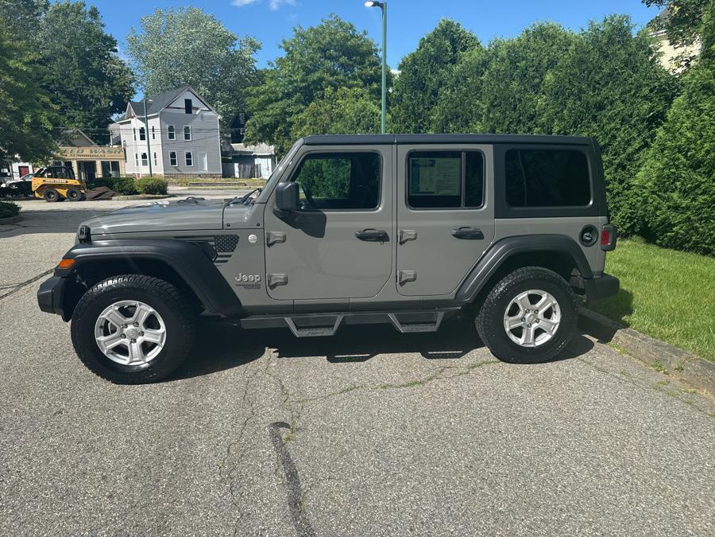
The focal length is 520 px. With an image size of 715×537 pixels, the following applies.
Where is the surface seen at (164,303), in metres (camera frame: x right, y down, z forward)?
(-1.48, 0.27, 3.98)

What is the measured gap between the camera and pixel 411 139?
427 cm

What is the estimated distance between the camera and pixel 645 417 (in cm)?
354

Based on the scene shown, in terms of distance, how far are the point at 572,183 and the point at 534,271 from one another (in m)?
0.86

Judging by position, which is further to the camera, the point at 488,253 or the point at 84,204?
the point at 84,204

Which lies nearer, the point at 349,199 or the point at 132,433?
the point at 132,433

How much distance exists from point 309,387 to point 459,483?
1.55 metres

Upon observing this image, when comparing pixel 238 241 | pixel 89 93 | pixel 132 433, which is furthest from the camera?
pixel 89 93

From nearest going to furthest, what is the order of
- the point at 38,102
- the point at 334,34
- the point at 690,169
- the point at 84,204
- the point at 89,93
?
1. the point at 690,169
2. the point at 38,102
3. the point at 84,204
4. the point at 334,34
5. the point at 89,93

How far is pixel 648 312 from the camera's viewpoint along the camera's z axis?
5445mm

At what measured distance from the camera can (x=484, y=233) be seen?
436cm

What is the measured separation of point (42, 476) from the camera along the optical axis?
9.41 ft

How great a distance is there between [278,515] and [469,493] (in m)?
0.99

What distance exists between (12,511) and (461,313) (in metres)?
3.44

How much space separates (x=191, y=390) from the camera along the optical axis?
3984 millimetres

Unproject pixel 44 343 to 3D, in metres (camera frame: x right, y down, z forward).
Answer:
(-3.08, 0.74, 5.13)

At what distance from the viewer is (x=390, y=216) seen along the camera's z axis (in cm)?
424

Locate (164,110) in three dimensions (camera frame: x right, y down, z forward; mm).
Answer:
(-19268, -15733, 52094)

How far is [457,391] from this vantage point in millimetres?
3943

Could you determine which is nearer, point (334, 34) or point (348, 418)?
point (348, 418)

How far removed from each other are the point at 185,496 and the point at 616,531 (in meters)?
2.11

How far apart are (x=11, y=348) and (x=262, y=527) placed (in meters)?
3.83

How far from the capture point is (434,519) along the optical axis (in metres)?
2.51
